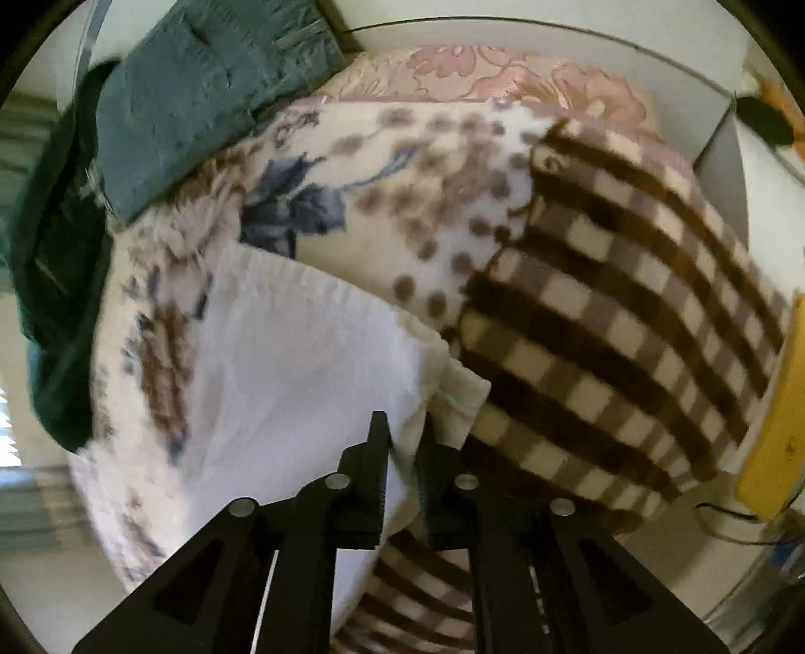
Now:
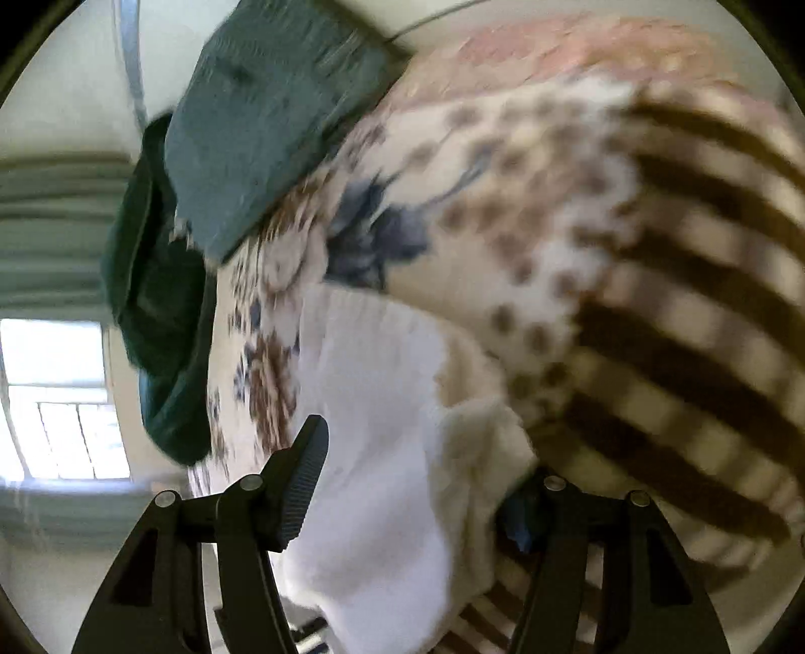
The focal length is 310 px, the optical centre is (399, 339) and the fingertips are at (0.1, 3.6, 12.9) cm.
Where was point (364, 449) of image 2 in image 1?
[270, 410]
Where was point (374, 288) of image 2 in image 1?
[285, 255]
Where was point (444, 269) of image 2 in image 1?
[354, 243]
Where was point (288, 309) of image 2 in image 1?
[189, 276]
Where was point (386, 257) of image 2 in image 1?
[298, 229]
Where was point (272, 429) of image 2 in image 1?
[165, 402]
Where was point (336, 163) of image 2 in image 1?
[262, 139]
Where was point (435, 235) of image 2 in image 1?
[350, 214]
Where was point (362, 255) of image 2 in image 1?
[275, 226]
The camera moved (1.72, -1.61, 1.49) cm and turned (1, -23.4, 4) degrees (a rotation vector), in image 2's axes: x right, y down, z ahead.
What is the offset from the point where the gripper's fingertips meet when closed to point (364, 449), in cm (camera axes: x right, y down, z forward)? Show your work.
Same point in image 1: (270, 410)
Lens distortion: too large to triangulate
Estimated depth ≈ 16.0 cm
Right of the camera ≈ -1.9 cm
Down from the camera ≈ 6.0 cm
Offset = (right, down, depth) − fingertips = (-1.9, 6.0, 16.0) − (0.1, 3.6, 12.9) = (-2.0, 2.4, 3.1) cm
If I closed now, would that point be between the fingertips? no
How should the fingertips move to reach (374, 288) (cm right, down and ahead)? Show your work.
Same point in image 1: (285, 255)
Lens distortion: too large to triangulate
Estimated depth ≈ 18.4 cm
Right of the camera = (x − centre x) × depth / focal length = (374 − 399) × 18.4 / 310 = -1.5 cm
Down from the camera = (y − centre y) × depth / focal length = (288 − 339) × 18.4 / 310 = -3.0 cm
Offset = (right, down, depth) − fingertips = (-1.5, -3.0, 18.4) − (0.1, 3.6, 12.9) = (-1.6, -6.6, 5.5) cm
If I closed now, would that point be between the fingertips? no
